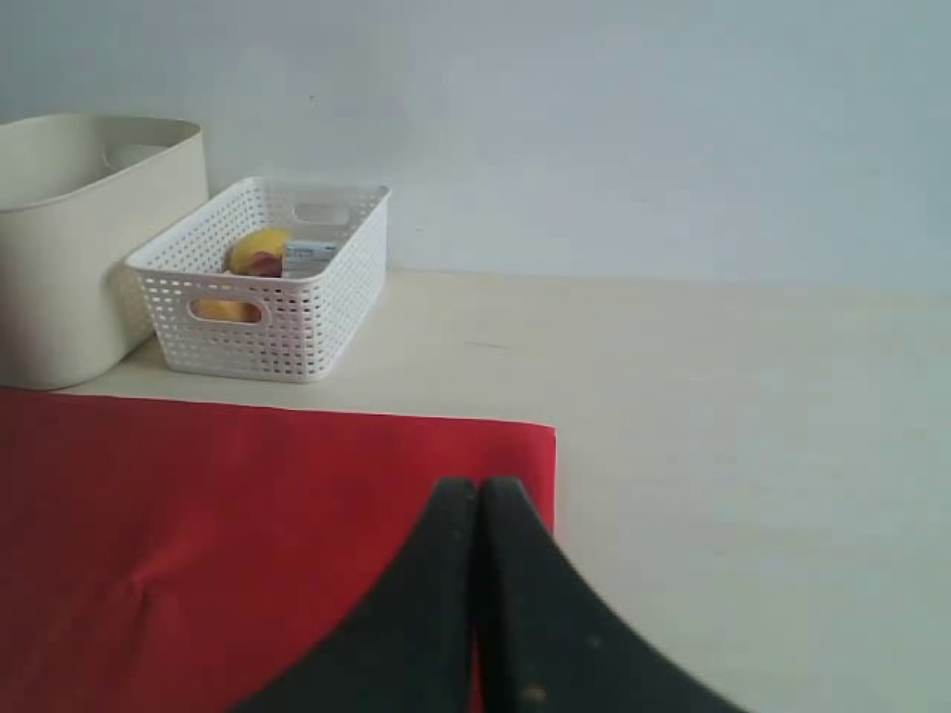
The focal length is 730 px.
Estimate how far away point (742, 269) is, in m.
0.68
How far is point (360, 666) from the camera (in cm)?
6.7
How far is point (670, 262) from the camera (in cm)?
68.9
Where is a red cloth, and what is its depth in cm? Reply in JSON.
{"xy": [186, 542], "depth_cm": 39.8}
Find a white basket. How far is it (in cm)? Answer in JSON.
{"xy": [312, 315], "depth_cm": 51.7}
